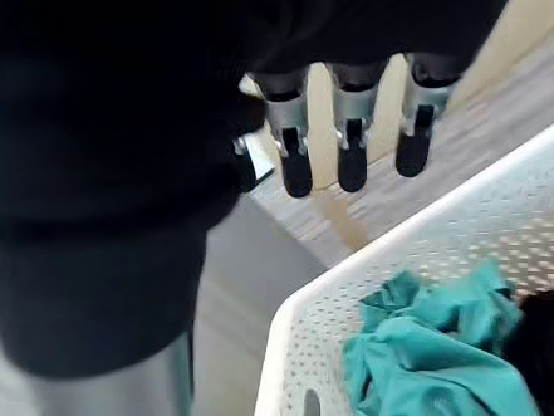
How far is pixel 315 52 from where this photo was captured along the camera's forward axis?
76 millimetres

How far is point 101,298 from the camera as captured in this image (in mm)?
68

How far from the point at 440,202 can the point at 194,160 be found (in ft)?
0.907

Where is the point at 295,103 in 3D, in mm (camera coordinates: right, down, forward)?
(7, -37, 143)

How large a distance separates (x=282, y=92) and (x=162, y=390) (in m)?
0.098

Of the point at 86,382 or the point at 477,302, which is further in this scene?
the point at 477,302

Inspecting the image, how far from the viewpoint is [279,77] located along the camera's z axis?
0.125m

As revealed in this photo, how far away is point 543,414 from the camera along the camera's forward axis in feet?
0.672

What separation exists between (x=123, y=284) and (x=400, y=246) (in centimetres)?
28.8

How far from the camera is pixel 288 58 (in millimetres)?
77

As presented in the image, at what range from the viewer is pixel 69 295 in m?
0.066

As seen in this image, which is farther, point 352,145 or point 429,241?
point 429,241

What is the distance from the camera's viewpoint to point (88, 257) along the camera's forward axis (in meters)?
0.063

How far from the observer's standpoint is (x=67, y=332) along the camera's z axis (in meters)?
0.070

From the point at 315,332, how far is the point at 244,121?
32.2cm

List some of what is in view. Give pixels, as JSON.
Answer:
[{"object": "teal cloth", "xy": [452, 414]}]

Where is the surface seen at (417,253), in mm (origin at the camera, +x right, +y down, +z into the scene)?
(118, 38, 323)

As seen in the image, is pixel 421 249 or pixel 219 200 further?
pixel 421 249
